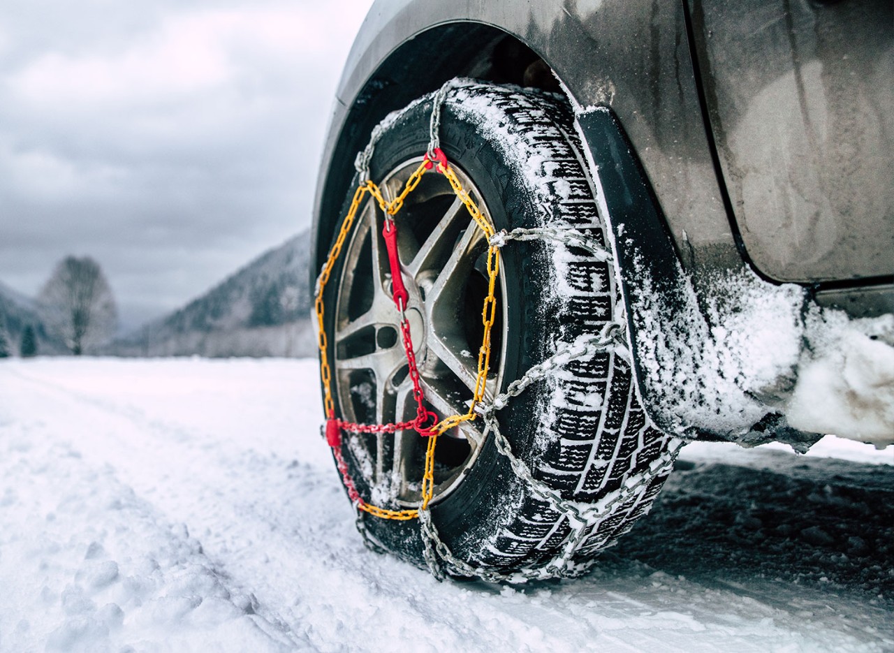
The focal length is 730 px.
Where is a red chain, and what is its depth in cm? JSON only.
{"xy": [407, 339], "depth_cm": 98.9}
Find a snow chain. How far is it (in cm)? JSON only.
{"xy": [478, 403], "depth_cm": 87.2}
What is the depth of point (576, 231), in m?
0.776
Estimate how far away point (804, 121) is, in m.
0.621
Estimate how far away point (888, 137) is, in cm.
58.8
